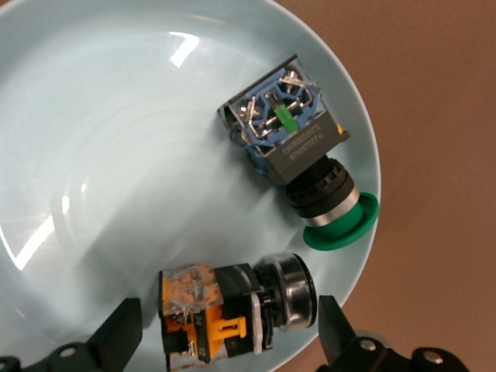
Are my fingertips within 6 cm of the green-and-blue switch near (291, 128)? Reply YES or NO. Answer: NO
